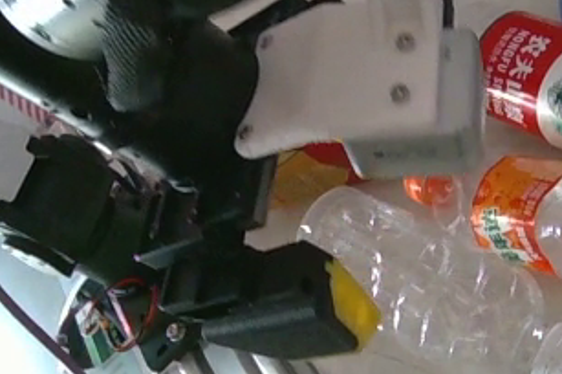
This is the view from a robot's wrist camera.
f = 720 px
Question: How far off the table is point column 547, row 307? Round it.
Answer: ~0cm

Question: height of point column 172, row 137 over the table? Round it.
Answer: ~23cm

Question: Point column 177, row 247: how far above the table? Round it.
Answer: ~20cm

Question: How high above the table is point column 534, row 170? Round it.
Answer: ~5cm

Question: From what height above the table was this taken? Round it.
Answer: ~36cm

